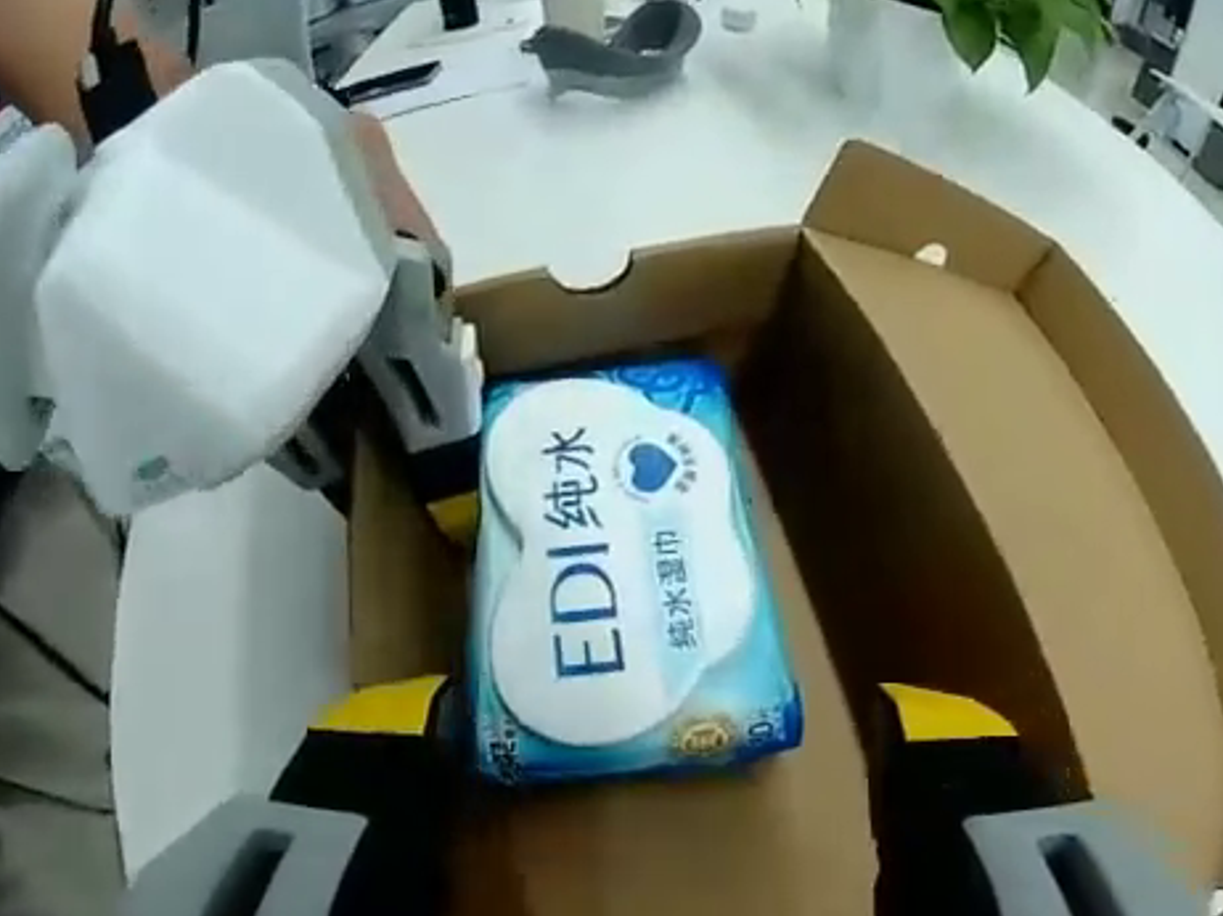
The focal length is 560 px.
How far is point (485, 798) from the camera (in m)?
0.15
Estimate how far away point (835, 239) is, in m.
0.19
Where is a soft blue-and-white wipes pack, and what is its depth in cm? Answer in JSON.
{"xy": [618, 575], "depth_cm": 14.6}
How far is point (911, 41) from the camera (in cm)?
37.1
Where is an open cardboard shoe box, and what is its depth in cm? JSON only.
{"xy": [1028, 509], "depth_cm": 12.9}
